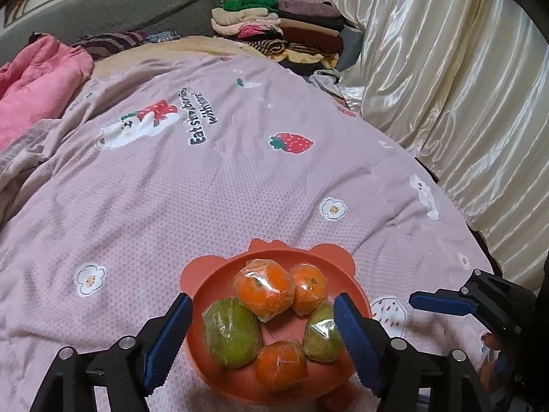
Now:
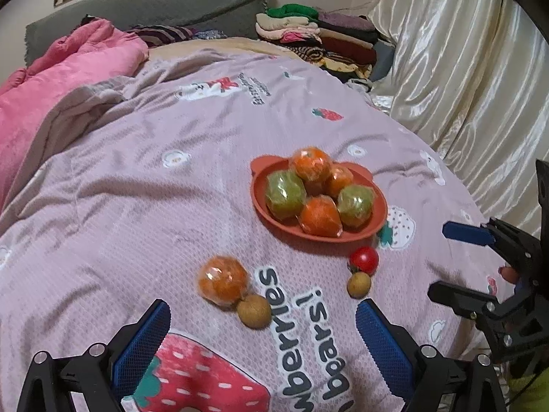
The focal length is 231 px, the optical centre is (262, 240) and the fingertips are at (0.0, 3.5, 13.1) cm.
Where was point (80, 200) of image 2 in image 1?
[13, 340]
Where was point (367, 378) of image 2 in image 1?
out of view
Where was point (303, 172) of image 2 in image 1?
[251, 309]
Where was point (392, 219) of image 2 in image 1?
[378, 318]
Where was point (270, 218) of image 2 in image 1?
[215, 374]
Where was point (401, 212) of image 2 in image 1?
[390, 302]
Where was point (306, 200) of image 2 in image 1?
[259, 351]
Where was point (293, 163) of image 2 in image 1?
[237, 295]
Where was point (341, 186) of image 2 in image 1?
[308, 308]
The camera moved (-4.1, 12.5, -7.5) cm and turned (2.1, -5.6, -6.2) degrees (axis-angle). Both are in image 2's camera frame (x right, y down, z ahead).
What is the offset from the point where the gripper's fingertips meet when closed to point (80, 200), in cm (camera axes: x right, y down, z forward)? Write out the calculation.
In image 1: (13, 340)
Lens distortion: too large to triangulate
Depth ≈ 20.3 cm
Right of the camera ≈ -21.0 cm
Down from the camera ≈ -4.5 cm
From the fingertips = (right, down, depth) - fingertips = (-21.0, -4.5, 20.3) - (0.0, 3.5, 13.1) = (-21.0, -8.0, 7.2) cm
Between the fingers? no
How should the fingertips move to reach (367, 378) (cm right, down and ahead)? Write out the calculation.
In image 1: out of view, so can't triangulate
Depth ≈ 15.0 cm
Right of the camera ≈ 8.6 cm
Down from the camera ≈ 11.3 cm
From the fingertips = (right, down, depth) - fingertips = (8.6, 11.3, 15.0) - (0.0, 3.5, 13.1) = (8.6, 7.8, 1.9) cm
Between the fingers? no
